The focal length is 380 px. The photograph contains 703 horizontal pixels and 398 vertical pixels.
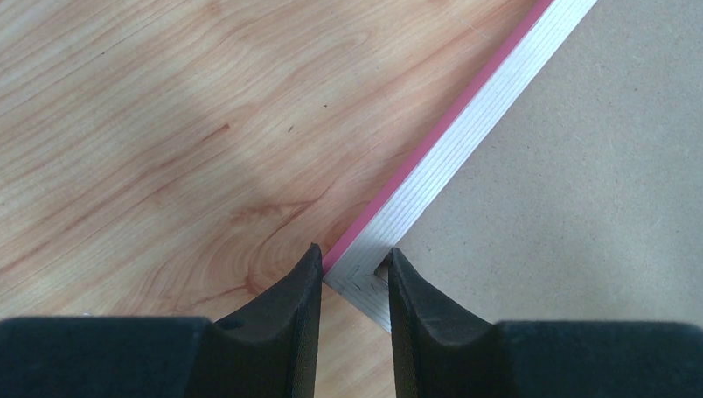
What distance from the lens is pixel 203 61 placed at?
0.466 feet

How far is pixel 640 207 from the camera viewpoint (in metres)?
0.176

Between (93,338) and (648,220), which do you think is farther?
(648,220)

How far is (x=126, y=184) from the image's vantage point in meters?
0.142

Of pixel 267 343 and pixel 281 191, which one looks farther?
pixel 281 191

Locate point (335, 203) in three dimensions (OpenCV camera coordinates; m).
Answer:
(-0.007, 0.002, 0.156)

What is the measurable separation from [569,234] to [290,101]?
5.44 inches

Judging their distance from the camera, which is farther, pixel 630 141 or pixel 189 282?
pixel 630 141

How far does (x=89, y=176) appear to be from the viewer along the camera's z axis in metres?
0.140

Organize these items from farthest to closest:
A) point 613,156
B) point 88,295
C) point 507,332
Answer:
point 613,156 > point 88,295 > point 507,332

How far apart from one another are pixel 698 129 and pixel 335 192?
17.7 cm

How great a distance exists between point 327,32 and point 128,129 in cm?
8.3

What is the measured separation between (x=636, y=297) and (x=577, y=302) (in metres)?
0.034

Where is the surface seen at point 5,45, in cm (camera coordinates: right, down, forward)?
(-11.8, -5.3, 13.1)

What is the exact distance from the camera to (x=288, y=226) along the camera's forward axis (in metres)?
0.154

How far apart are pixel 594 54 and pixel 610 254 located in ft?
0.306

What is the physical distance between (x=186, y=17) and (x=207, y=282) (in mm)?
101

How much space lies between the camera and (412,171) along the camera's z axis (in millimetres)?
149

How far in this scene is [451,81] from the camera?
159mm

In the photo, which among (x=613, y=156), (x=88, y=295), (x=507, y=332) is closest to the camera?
(x=507, y=332)

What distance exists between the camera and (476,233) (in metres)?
0.164

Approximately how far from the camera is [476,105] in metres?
0.151

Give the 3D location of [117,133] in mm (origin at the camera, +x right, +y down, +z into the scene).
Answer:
(-86, -24, 140)
